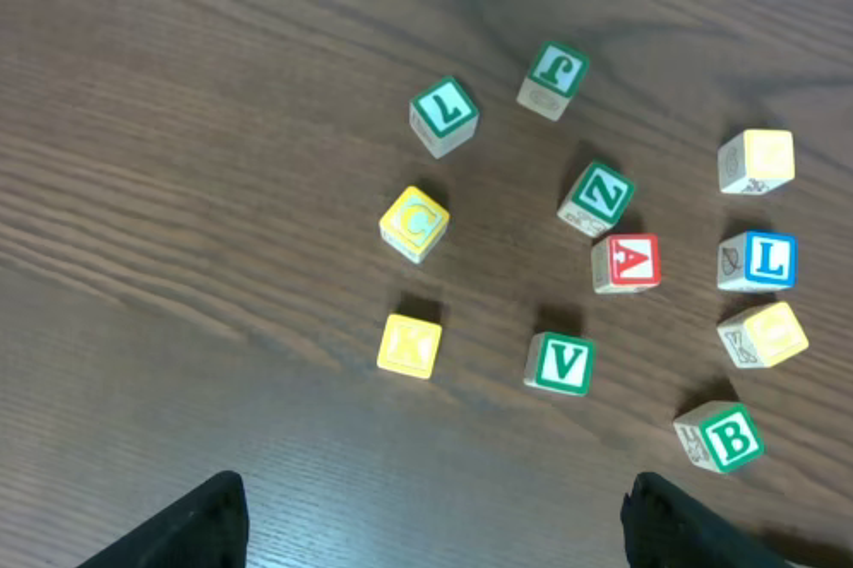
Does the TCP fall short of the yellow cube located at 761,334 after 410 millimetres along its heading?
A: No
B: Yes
A
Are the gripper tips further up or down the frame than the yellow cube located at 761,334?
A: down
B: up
A
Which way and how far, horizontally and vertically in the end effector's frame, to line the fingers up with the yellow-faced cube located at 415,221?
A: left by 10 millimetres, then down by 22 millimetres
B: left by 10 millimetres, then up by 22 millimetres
A
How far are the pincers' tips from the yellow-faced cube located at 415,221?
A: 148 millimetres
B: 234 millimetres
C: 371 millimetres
B
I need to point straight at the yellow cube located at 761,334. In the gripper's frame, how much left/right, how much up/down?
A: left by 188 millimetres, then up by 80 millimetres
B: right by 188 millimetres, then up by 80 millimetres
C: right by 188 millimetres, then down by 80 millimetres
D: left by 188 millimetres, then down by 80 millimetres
C
